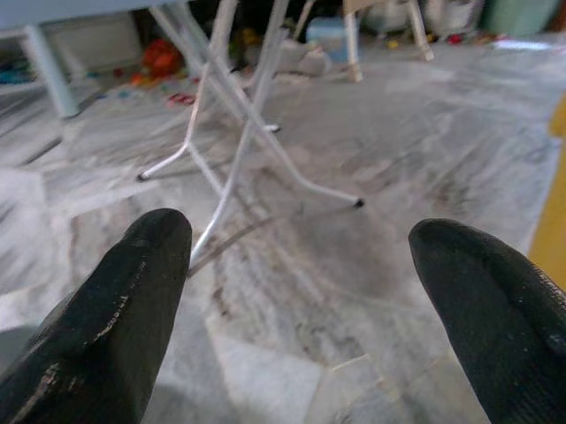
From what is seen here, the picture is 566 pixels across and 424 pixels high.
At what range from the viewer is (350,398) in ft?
2.420

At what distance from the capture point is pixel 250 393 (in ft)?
2.458

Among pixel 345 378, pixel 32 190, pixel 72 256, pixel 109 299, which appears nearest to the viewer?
pixel 109 299

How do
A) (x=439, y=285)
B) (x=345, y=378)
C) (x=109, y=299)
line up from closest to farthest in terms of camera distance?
1. (x=109, y=299)
2. (x=439, y=285)
3. (x=345, y=378)

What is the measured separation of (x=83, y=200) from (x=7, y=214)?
22.7 centimetres

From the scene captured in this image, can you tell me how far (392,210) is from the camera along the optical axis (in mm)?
1112

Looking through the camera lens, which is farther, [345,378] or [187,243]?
[345,378]

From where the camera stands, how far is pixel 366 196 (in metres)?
1.160

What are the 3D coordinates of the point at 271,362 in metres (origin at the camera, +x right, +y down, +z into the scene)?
(-0.036, 0.338, 0.791)

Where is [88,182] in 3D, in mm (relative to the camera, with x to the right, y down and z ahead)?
(-693, -97, 1238)

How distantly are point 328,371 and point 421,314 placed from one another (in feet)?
0.887

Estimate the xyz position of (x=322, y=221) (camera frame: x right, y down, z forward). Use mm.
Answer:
(104, 33, 1085)

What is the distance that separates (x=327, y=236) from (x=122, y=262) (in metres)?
0.987

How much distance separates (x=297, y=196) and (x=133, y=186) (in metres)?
0.564

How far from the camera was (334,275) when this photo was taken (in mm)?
947

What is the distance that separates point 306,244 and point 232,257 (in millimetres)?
212

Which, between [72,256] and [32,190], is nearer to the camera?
[72,256]

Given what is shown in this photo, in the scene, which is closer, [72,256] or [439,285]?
[439,285]

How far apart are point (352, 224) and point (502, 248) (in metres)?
1.009

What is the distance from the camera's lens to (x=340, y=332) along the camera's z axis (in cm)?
83.7

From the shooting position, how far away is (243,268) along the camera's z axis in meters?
0.967

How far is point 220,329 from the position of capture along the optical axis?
84.8 centimetres

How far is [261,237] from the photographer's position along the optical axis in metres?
1.045
